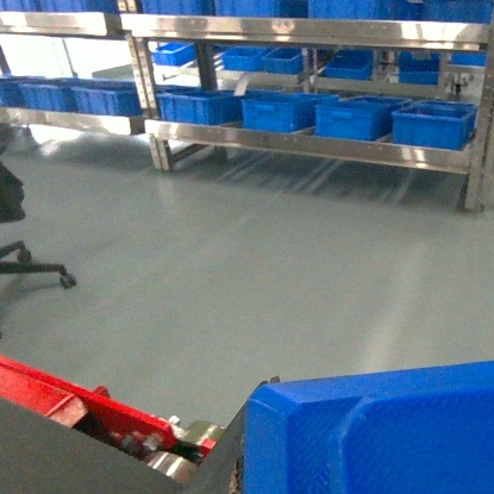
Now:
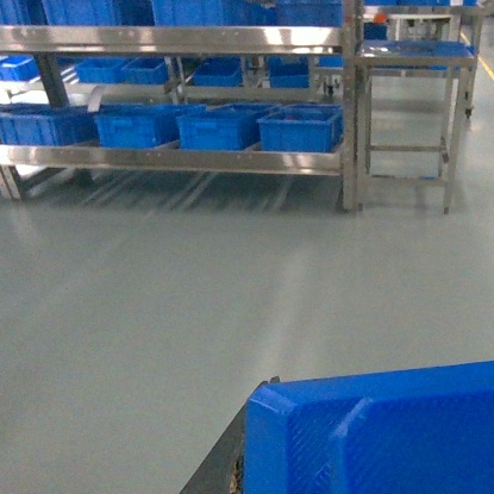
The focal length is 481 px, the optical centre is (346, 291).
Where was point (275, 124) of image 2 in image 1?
[409, 118]
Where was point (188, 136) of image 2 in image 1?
[324, 123]
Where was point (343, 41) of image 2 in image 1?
[489, 38]
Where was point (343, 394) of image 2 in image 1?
on the gripper
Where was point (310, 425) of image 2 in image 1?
on the gripper
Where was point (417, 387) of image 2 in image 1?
on the gripper
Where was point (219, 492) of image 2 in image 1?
on the gripper
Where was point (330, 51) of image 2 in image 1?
[476, 48]
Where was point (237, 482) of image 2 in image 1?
on the gripper
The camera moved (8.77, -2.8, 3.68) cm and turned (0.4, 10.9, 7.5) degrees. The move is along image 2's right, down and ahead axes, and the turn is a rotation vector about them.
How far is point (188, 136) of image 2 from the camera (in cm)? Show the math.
Match in image 1: (324, 123)
Lens distortion: small
Corrected for the turn = (324, 123) rotated by (-0.4, -10.9, -7.5) degrees = (208, 132)
Disparity in x = 208 − 188 = 20 px
Pixels from centre = 208 − 346 = -138 px
Depth = (focal length × move right − pixels from centre × move ahead) ÷ disparity = (481 × 8.77 − (-138) × 3.68) ÷ 20 = (4218.37 − (-507.84)) ÷ 20 = 4726.21 ÷ 20 = 236.3 cm
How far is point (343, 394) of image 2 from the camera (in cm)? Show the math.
Match in image 1: it moves with the camera, so can't triangulate
Depth ≈ 6.6 cm
